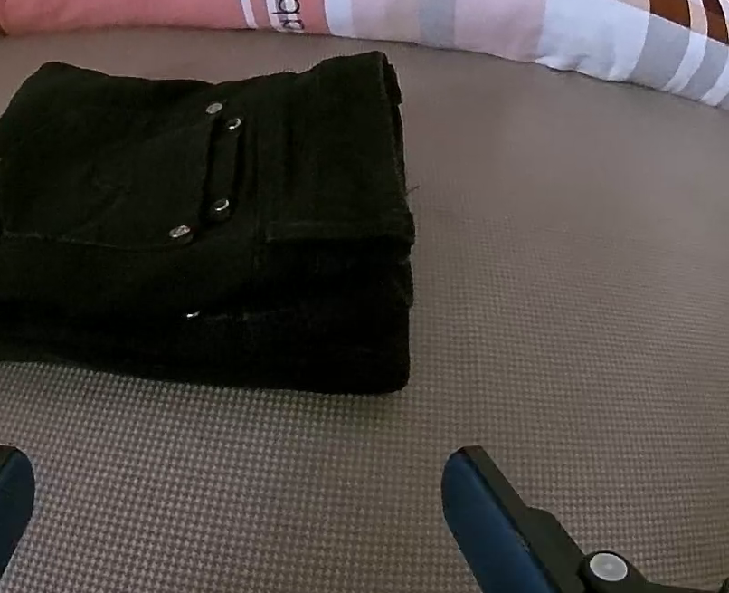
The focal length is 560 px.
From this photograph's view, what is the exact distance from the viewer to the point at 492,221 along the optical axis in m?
0.319

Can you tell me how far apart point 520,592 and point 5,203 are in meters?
0.282

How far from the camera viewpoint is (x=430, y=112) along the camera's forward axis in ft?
1.309

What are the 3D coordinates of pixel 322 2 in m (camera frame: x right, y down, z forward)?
(-0.025, -0.254, 0.438)

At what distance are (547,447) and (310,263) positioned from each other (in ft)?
0.413

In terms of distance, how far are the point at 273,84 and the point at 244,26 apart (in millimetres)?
219

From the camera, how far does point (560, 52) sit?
1.533 ft

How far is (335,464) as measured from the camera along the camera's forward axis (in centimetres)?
20.8

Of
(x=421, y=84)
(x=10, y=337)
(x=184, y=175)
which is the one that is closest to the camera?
(x=10, y=337)

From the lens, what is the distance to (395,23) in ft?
1.491

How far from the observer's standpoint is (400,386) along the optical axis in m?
0.227

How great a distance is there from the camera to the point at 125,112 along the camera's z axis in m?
0.299

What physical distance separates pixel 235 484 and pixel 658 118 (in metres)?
0.485

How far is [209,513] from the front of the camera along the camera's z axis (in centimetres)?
18.7

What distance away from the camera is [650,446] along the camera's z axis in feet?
0.749

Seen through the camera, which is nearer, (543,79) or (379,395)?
(379,395)

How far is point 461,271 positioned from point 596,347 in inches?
3.17

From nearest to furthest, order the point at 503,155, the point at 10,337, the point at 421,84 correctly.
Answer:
the point at 10,337, the point at 503,155, the point at 421,84

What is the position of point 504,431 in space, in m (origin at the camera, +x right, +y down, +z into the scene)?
(0.060, 0.055, 0.226)

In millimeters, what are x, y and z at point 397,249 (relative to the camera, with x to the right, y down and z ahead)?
(13, -18, 219)

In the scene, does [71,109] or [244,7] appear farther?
[244,7]

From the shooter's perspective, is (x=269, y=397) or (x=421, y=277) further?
(x=421, y=277)

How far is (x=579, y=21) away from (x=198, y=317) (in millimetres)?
426
